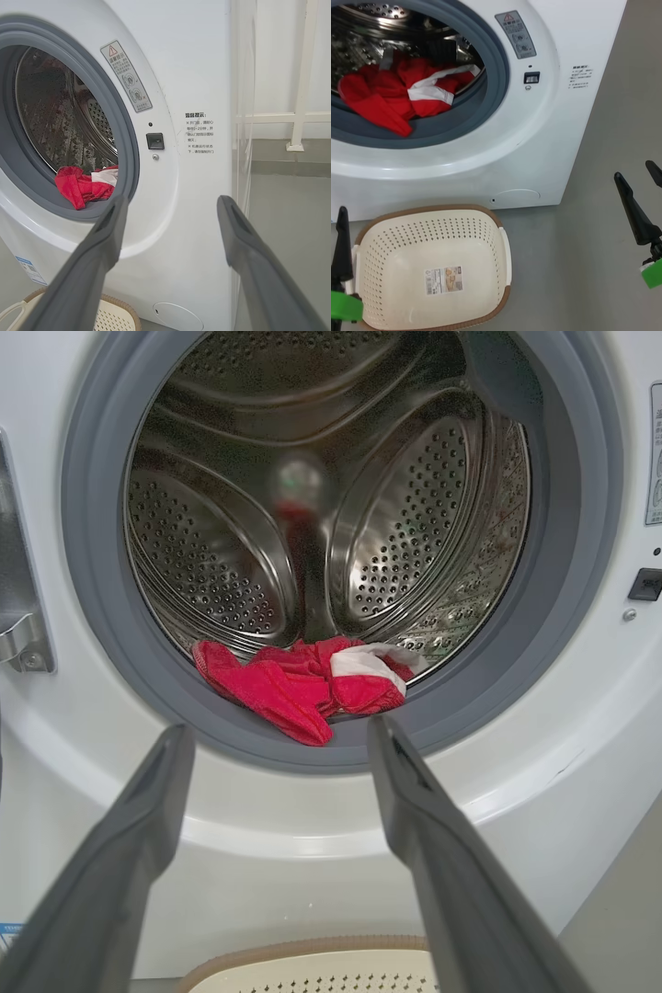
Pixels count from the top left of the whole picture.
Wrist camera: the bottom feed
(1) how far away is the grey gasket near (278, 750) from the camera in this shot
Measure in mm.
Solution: 339mm
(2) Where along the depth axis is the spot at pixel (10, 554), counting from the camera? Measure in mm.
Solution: 227mm
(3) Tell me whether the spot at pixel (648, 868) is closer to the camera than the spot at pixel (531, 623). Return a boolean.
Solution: False
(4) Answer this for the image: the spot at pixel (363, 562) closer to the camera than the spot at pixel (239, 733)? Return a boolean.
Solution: False
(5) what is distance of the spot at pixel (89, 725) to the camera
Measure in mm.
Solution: 297mm
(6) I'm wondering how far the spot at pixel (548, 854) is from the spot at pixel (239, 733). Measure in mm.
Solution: 298mm
